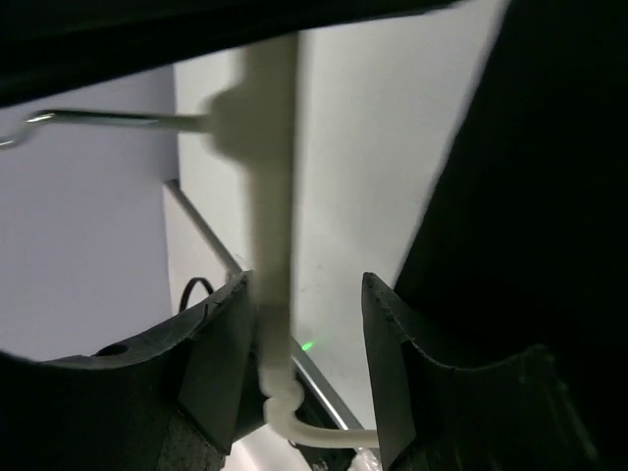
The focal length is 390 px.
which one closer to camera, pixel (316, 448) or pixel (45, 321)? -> Pixel (316, 448) is nearer.
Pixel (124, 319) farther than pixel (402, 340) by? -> Estimated 51.2 cm.
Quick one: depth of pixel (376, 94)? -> Estimated at 18.6 cm.
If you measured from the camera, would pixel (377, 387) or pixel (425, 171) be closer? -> That's pixel (377, 387).
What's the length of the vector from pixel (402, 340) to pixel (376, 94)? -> Roughly 13.8 cm in a straight line.
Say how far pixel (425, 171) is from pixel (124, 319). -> Close to 57.2 cm.
